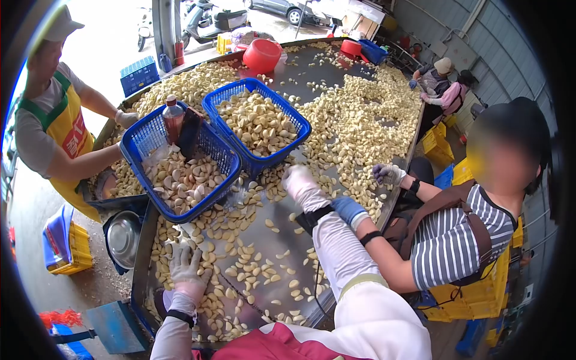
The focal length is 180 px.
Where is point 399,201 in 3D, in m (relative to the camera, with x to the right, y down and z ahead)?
(0.468, 0.094, 0.625)

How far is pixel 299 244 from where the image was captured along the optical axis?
645 millimetres

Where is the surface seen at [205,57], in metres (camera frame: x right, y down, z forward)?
(-1.247, -1.966, 2.308)

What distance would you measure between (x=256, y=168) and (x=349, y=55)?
1610 mm

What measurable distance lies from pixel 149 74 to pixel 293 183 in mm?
2494

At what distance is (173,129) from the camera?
463 mm

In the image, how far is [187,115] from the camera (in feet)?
1.48

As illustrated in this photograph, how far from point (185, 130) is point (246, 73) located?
0.69 metres

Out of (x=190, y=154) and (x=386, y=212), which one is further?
(x=386, y=212)

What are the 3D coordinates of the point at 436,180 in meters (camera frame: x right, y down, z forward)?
(1.481, 0.019, 1.302)

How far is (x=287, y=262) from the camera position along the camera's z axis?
65.4cm

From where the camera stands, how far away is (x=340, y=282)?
0.33 meters

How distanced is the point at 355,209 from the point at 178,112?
588mm

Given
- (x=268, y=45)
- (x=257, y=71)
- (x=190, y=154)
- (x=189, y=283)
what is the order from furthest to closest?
1. (x=257, y=71)
2. (x=268, y=45)
3. (x=190, y=154)
4. (x=189, y=283)

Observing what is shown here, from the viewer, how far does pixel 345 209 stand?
0.52 meters

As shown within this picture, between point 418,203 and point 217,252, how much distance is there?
0.76 metres

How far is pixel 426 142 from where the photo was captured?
217.3 cm

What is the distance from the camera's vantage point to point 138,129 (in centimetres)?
40.3

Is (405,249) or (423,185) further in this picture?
(423,185)

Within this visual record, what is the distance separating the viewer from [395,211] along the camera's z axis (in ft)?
2.07

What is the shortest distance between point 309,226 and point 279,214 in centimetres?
24.2

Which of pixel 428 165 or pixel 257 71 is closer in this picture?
pixel 428 165

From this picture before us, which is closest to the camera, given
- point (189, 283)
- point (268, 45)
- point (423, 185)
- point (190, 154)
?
point (189, 283)
